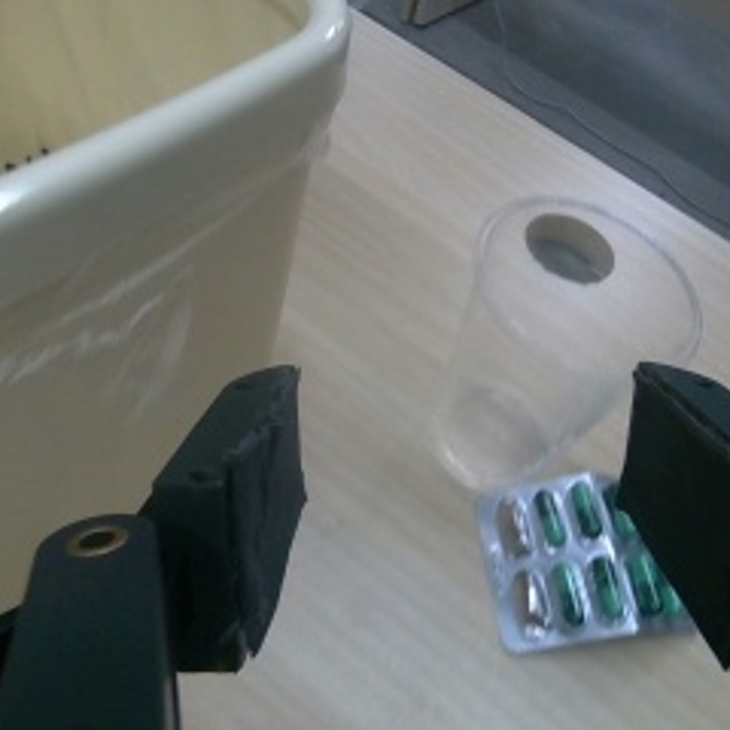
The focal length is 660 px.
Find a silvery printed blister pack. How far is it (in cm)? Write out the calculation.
Pixel: (582, 588)
Opposite edges: (568, 479), (597, 641)
Apparent size = √((597 − 568)² + (641 − 479)²) = 165 px
Actual size ≈ 5.5 cm
Depth = focal length × actual size ÷ apparent size = 660 × 5.5 ÷ 165 = 22.0 cm
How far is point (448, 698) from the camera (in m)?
0.208
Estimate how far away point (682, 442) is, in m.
0.085
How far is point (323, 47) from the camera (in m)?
0.134
